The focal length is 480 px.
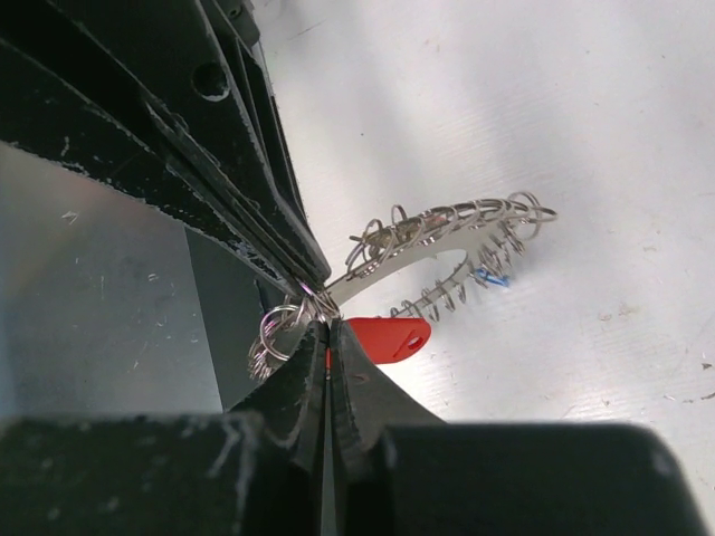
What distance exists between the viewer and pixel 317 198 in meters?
0.41

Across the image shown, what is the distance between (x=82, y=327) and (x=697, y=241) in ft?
1.81

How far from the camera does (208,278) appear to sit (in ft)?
1.46

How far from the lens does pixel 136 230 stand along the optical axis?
1.588 feet

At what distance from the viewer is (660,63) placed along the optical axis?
32.3 centimetres

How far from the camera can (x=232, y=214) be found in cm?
13.4

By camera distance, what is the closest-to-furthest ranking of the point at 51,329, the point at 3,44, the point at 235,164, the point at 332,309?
the point at 3,44 < the point at 235,164 < the point at 332,309 < the point at 51,329

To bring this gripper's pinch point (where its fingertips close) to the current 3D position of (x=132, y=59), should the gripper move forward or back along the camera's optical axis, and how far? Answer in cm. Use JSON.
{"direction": "back", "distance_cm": 5.4}

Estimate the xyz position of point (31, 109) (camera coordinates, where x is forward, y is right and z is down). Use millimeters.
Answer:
(92, -64, -31)

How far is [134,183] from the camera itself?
4.57 inches

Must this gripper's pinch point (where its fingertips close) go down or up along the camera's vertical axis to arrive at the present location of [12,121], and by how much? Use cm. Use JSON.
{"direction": "up", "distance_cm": 4.8}

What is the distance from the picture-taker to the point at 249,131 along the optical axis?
0.12 meters

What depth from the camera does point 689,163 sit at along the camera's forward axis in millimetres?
313

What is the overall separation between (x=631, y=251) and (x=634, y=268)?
0.01 m

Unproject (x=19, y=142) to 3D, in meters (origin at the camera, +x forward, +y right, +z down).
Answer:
(0.096, -0.070, -0.026)

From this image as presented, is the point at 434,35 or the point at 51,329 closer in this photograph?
the point at 434,35

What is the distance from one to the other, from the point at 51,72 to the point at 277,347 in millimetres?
130

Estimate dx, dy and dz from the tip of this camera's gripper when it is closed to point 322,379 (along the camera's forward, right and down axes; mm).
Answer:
(-49, 1, 4)

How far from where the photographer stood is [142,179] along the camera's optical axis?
0.381 feet

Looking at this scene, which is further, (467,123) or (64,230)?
(64,230)

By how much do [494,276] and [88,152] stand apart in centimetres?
29.2

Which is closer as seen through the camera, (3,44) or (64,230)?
(3,44)

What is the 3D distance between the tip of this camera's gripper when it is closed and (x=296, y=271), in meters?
0.02

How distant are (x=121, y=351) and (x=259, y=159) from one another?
1.420 feet

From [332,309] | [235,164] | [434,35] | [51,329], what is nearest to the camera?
[235,164]

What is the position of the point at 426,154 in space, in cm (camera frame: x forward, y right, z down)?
(37.7, 5.3, -8.8)

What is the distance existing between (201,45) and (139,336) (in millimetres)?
434
